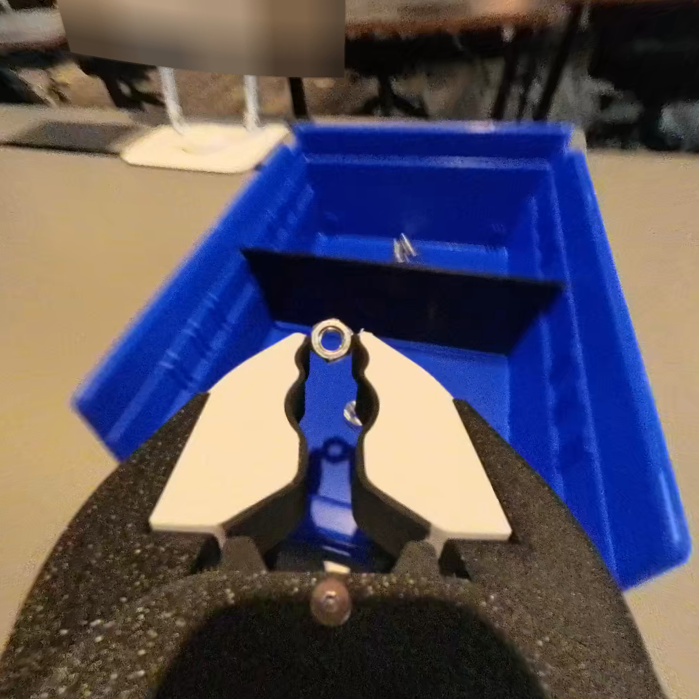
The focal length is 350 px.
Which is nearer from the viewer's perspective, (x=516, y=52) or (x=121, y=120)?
(x=121, y=120)

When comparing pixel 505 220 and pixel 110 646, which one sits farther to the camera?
pixel 505 220

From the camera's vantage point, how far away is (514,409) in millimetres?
226

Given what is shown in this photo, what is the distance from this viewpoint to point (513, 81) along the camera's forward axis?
1592 millimetres

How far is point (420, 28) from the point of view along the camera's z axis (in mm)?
1283

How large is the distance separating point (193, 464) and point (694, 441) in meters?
0.290

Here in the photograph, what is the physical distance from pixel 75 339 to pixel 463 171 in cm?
36.6

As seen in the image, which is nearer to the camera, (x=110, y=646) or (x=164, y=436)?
(x=110, y=646)

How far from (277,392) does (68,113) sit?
936 millimetres

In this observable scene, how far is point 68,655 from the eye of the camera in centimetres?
4.0

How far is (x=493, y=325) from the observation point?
0.235 metres

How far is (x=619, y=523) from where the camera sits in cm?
12.1

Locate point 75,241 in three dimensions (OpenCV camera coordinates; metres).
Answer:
(-0.325, -0.126, 0.396)

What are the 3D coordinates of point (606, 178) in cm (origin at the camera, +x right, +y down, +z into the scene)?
(30.2, -20.1, 44.0)

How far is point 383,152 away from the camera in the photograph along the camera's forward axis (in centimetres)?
30.0

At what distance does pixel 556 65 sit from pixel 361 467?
2049mm

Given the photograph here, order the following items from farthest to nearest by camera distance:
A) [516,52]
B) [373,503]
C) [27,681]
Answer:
[516,52], [373,503], [27,681]

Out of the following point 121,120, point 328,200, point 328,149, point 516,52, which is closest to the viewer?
point 328,149

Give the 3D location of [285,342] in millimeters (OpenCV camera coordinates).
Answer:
(-21, -2, 113)

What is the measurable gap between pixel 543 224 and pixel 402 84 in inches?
120.75

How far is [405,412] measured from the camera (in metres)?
0.087

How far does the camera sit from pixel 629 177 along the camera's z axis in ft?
1.435

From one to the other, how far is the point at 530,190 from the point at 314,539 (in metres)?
0.301
